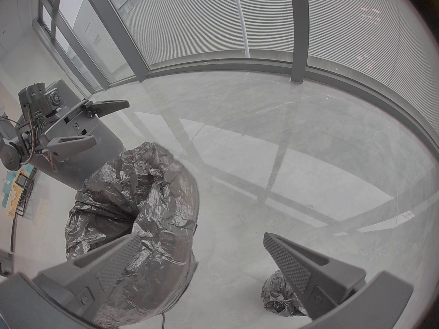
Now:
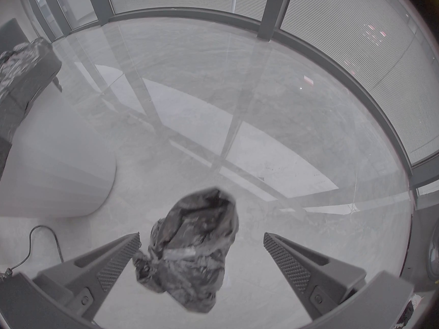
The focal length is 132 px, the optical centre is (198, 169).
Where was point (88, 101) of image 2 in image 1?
hidden
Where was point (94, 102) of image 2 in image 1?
hidden
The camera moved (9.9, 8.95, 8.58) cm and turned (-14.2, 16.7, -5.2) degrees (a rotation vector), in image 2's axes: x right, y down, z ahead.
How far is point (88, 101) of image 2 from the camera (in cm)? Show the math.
In image 1: hidden, so can't triangulate
Depth by eye ≈ 31.9 cm
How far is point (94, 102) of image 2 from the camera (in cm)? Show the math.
In image 1: hidden, so can't triangulate
Depth by eye ≈ 31.6 cm
